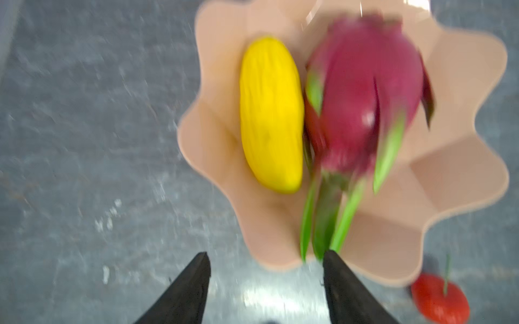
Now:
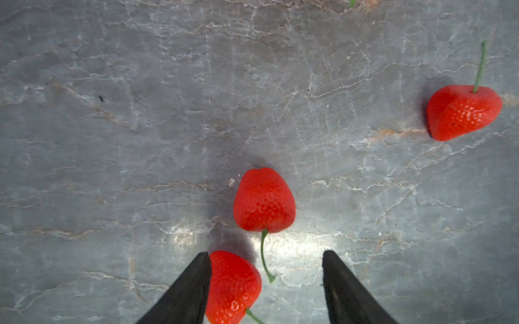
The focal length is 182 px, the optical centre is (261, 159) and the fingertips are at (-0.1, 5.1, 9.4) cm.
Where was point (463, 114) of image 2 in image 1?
[438, 314]
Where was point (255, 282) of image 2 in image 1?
out of view
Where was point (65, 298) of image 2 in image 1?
out of view
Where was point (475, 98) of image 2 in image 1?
[444, 303]
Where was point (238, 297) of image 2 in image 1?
out of view
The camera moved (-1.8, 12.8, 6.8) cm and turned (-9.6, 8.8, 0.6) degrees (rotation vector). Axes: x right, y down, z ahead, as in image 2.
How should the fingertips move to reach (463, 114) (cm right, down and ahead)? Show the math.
In image 1: (438, 314)
Lens distortion: small, but non-square pixels can throw off triangulation
Depth by eye ~ 13.3 cm
Right of the camera ~ 14.8 cm
Down from the camera ~ -3.1 cm
Offset = (right, down, depth) - fingertips = (14.8, -3.1, 13.3) - (-0.1, 5.1, 9.4) = (14.9, -8.2, 3.9) cm
Between the fingers? no
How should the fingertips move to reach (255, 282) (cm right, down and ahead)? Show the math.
In image 1: out of view, so can't triangulate
Depth by eye ~ 12.1 cm
Right of the camera ~ -0.4 cm
Down from the camera ~ 7.7 cm
Offset = (right, down, depth) - fingertips = (-0.4, 7.7, 12.1) - (-0.1, 5.1, 9.4) = (-0.3, 2.6, 2.7) cm
Between the fingers? no
